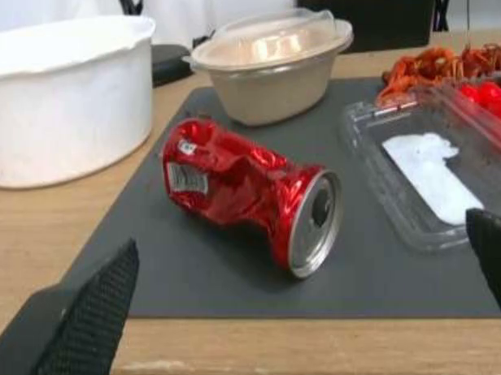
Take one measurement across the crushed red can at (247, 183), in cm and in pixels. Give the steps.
Physical size ≈ 13.2 cm
Opposite edges: (168, 136), (335, 236)
Size in pixels = √((335 - 168)² + (236 - 136)²) = 195 px
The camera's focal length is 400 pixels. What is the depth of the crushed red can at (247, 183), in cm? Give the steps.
Distance = focal length · physical size / size in pixels = 400 · 13.2 / 195 = 27.1 cm
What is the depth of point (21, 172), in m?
0.364
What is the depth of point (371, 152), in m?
0.352
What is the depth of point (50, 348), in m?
0.076
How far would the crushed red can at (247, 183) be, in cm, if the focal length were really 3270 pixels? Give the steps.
Distance = focal length · physical size / size in pixels = 3270 · 13.2 / 195 = 221.4 cm
